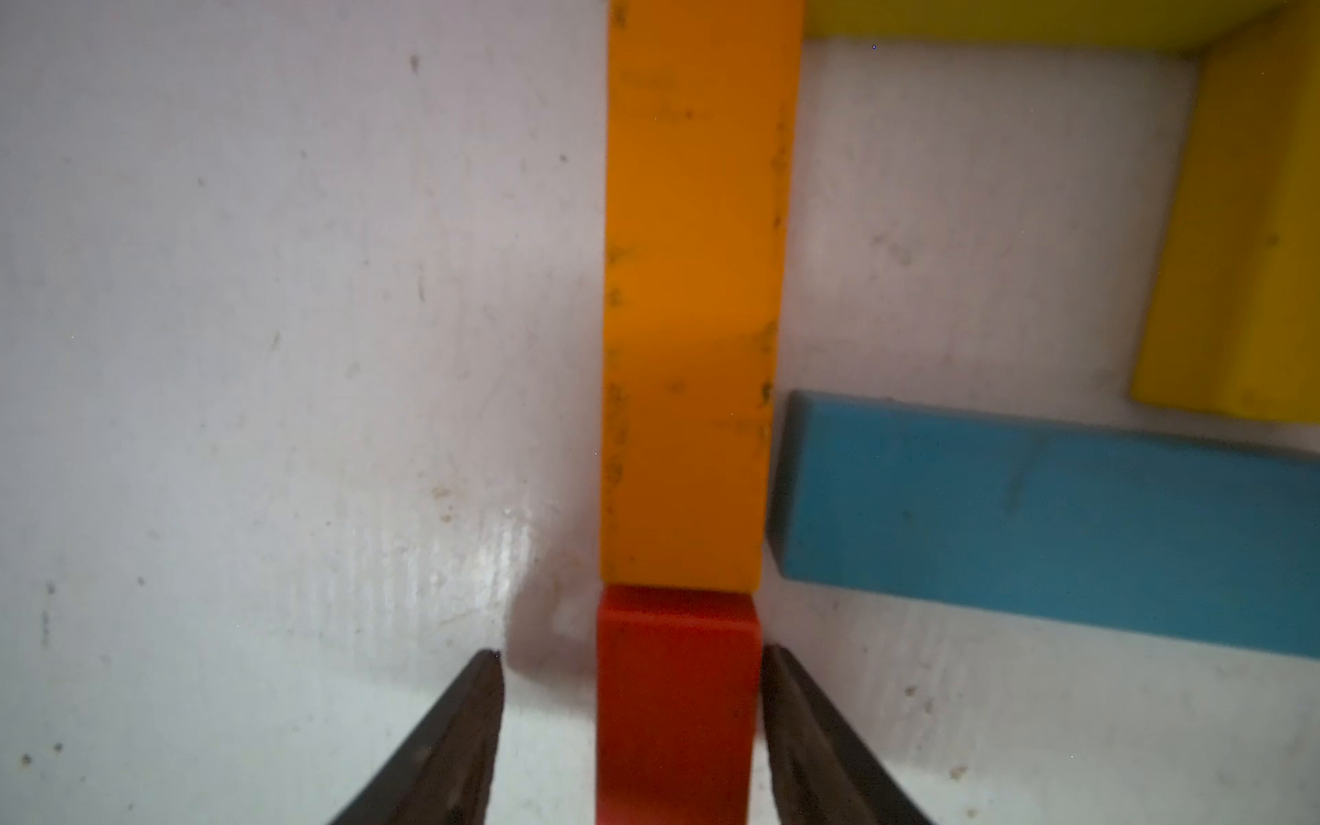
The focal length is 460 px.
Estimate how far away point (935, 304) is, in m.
0.08
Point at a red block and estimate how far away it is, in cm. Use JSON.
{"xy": [675, 706], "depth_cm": 8.5}
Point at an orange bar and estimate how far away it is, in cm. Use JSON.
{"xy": [689, 287], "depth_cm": 7.4}
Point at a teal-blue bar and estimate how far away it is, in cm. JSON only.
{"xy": [1036, 513], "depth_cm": 7.5}
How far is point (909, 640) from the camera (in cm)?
9.5
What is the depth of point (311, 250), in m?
0.09
